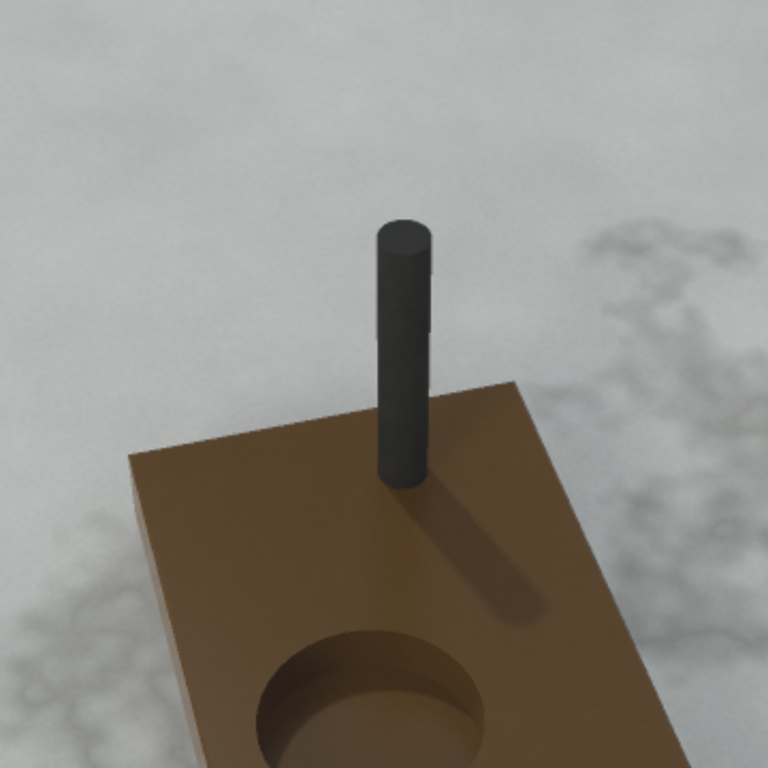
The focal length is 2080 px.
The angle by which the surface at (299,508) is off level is 0 deg.
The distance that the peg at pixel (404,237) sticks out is 4.2 cm.
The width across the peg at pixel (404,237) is 0.7 cm.
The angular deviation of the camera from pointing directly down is 46 deg.
